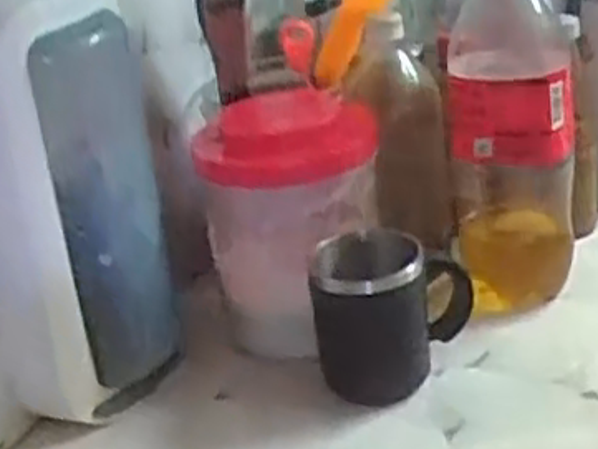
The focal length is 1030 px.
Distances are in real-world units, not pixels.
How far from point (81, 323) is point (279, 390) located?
155 mm

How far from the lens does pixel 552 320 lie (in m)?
0.81

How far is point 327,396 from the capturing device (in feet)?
2.54

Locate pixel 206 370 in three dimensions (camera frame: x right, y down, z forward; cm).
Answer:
(-7.3, 11.5, 83.1)

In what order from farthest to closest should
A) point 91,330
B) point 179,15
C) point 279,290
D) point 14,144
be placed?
point 179,15 → point 279,290 → point 91,330 → point 14,144

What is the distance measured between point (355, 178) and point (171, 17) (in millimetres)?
288

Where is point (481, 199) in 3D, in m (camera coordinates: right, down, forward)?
(0.165, -0.022, 0.923)

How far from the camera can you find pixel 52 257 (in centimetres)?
73.1

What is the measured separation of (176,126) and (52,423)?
31.1 centimetres

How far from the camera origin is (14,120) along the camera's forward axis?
0.68 m

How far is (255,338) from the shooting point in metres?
0.81

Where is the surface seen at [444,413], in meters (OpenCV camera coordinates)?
(0.104, 0.134, 0.731)

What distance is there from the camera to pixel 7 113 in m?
0.68

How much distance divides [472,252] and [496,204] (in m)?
0.06

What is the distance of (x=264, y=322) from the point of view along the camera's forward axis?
80.3 centimetres

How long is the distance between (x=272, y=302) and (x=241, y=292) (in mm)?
28

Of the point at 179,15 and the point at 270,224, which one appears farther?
the point at 179,15

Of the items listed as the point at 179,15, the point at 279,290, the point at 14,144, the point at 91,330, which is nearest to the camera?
the point at 14,144

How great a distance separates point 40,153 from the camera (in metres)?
0.70

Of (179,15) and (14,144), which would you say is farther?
(179,15)

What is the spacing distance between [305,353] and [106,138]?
22.1 cm

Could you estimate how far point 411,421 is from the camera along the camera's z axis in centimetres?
72.3

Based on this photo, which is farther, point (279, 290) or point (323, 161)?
point (279, 290)
